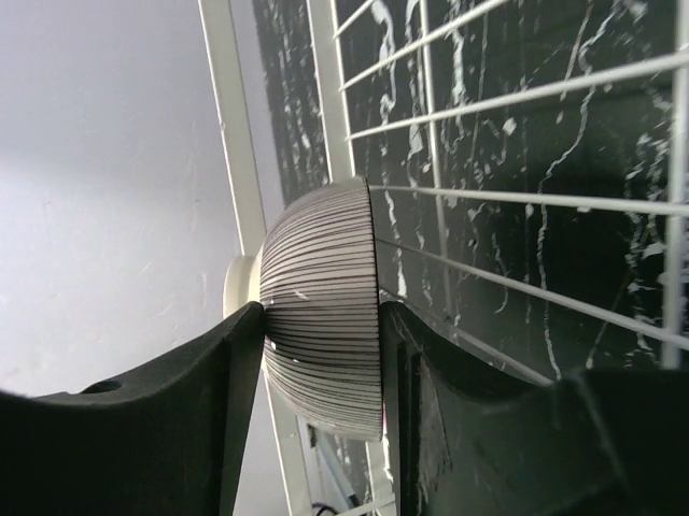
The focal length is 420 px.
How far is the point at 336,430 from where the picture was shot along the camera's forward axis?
0.146m

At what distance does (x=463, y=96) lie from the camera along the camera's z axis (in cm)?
20.2

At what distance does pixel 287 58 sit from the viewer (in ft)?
1.568

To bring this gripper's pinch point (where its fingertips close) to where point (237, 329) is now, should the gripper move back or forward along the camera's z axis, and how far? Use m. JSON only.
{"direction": "back", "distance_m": 0.038}

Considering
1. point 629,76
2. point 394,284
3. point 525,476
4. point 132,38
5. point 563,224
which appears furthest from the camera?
point 132,38

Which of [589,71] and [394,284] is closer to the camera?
[589,71]

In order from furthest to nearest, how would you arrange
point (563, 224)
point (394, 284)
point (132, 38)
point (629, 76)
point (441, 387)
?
point (132, 38)
point (394, 284)
point (563, 224)
point (629, 76)
point (441, 387)

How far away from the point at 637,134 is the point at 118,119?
62.4 centimetres

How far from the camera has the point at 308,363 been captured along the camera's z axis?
0.136 m

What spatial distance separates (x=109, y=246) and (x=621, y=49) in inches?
25.63

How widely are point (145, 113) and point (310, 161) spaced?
0.286 m

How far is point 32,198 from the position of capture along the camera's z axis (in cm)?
56.7

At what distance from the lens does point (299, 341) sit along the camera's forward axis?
5.35 inches

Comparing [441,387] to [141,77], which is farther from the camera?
[141,77]

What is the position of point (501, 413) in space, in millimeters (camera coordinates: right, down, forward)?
(17, 16, 46)

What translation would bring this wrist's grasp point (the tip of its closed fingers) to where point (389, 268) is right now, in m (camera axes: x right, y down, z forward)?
(0.042, -0.012, 0.174)

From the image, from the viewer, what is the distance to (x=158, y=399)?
6.3 centimetres

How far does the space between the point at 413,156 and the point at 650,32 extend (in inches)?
5.69

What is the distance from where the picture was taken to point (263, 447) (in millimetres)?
778

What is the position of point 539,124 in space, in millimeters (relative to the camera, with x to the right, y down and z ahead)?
(75, -53, 162)

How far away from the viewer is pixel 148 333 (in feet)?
2.180

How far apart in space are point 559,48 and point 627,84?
3.1cm

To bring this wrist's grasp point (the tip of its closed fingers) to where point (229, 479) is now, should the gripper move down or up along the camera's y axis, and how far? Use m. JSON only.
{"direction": "down", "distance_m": 0.035}

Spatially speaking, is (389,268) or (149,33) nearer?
(389,268)

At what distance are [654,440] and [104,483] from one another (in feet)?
0.193

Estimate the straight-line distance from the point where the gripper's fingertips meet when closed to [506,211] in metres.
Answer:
0.098

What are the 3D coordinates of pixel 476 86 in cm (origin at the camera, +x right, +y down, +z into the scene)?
(6.0, -8.0, 19.2)
